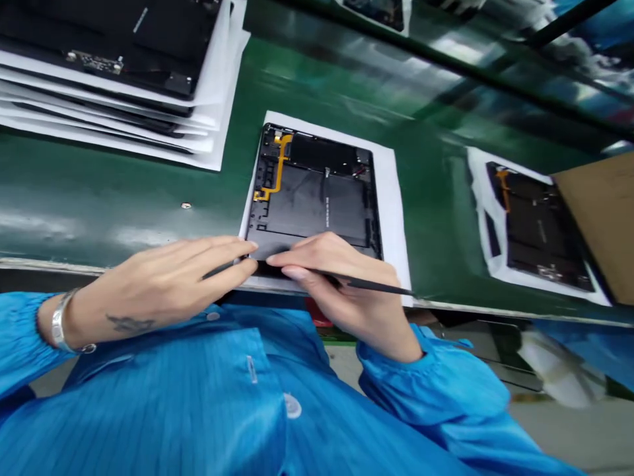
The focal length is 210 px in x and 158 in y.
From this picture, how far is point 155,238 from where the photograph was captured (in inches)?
5.70

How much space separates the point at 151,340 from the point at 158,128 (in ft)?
0.806

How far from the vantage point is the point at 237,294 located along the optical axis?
0.333 m

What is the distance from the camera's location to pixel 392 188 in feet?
1.071

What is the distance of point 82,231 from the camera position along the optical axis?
11.0 centimetres

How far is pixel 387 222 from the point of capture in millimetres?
299

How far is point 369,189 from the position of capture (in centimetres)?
30.8

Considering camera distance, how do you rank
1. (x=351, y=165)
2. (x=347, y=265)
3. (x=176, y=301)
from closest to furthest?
(x=176, y=301)
(x=347, y=265)
(x=351, y=165)

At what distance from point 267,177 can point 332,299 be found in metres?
0.169

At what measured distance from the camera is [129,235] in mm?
132

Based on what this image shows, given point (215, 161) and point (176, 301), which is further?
point (215, 161)

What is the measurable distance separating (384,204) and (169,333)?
30.0 centimetres

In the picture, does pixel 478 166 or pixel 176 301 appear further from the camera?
pixel 478 166

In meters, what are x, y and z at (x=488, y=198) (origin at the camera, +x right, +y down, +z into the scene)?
(0.229, -0.078, 0.431)

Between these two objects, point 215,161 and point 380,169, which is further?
point 380,169

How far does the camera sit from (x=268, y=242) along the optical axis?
202mm

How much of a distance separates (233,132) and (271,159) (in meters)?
0.065

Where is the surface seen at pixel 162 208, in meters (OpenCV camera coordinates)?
(-0.133, -0.036, 0.154)

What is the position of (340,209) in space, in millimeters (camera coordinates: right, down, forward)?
(24, -44, 273)

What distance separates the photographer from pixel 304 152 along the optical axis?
10.57 inches

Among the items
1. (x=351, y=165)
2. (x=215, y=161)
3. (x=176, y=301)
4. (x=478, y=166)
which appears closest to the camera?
(x=176, y=301)

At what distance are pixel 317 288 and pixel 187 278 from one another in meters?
0.094

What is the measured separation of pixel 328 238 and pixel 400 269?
0.460ft
